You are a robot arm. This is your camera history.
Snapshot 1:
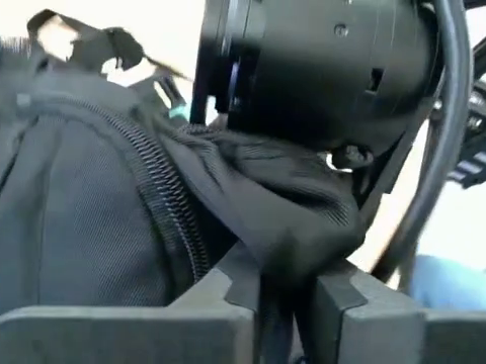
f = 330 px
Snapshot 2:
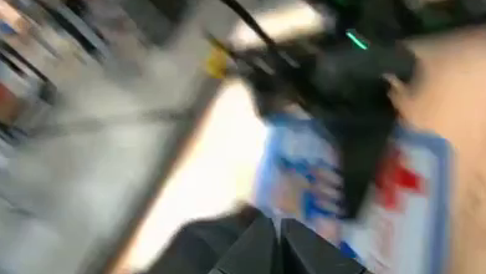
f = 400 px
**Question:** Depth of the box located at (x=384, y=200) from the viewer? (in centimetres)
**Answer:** 28.4 centimetres

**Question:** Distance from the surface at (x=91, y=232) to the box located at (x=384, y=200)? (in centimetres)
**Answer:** 240.2 centimetres

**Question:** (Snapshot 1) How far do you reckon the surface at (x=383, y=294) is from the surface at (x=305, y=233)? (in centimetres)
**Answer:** 2.4 centimetres

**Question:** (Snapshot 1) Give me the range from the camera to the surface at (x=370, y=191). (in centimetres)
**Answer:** 12.4 centimetres

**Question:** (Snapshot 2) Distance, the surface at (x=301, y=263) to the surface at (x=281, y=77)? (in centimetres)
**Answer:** 25.3 centimetres

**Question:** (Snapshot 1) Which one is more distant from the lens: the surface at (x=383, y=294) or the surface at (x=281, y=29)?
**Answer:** The surface at (x=281, y=29)

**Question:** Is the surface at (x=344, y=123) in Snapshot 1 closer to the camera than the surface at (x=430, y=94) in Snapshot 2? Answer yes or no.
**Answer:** Yes

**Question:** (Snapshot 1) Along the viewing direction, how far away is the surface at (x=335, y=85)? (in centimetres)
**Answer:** 9.5 centimetres

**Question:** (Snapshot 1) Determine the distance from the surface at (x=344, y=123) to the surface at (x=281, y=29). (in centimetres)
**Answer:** 3.4 centimetres

